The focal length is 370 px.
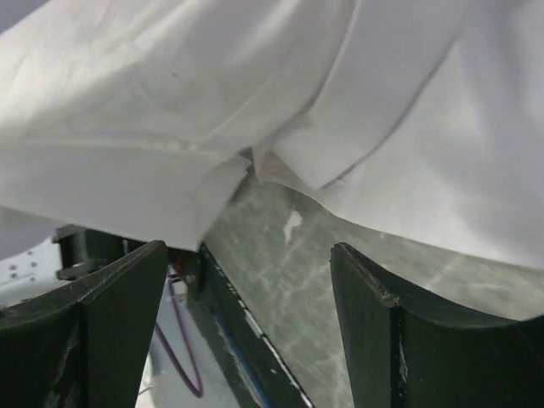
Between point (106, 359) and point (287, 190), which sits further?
point (287, 190)

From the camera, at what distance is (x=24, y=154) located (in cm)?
18.6

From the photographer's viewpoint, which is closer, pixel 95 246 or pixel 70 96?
pixel 70 96

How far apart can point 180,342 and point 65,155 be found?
0.463 meters

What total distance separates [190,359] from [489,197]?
505 mm

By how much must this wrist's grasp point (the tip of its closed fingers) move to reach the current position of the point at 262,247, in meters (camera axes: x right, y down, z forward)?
(0.000, 0.022, 0.189)

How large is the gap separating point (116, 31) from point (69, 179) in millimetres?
93

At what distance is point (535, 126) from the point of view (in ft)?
0.474

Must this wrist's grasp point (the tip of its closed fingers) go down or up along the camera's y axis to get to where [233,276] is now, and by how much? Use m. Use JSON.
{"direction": "down", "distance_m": 0.061}

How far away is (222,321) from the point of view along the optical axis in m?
0.431

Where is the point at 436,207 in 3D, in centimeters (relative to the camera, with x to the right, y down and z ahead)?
(8.1, 0.2, 18.4)

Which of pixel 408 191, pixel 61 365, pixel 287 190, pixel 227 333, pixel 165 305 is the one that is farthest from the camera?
pixel 165 305

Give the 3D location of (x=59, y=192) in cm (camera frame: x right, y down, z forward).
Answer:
(-12.1, -0.7, 20.6)

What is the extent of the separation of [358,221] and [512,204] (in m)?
0.090

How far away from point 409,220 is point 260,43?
11.8 centimetres

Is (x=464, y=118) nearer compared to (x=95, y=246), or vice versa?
(x=464, y=118)

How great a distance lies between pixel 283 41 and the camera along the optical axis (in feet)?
0.510

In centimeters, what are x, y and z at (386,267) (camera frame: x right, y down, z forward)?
(6.6, 3.7, 21.5)

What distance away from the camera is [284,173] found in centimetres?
28.0

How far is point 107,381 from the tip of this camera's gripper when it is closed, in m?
0.071

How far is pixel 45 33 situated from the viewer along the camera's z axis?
0.519ft

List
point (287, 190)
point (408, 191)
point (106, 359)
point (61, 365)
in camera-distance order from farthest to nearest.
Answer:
point (287, 190) > point (408, 191) > point (106, 359) > point (61, 365)

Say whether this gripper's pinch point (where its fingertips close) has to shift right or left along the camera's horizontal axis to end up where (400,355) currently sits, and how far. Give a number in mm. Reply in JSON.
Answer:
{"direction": "right", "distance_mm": 35}

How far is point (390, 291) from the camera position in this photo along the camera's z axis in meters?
0.091

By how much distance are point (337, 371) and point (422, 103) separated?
0.189 metres

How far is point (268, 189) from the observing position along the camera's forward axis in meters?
0.320

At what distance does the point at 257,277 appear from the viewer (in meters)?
0.352
